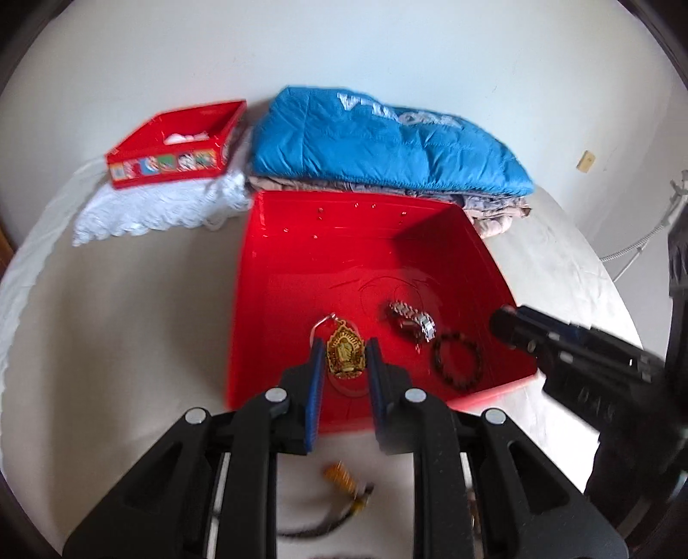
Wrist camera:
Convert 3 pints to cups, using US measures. 6 cups
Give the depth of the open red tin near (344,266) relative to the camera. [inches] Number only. 11.9
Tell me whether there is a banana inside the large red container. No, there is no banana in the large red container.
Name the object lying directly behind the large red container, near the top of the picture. A folded blue quilted item
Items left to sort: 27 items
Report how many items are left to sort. 27 items
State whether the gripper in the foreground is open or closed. Mostly closed, with a small gap
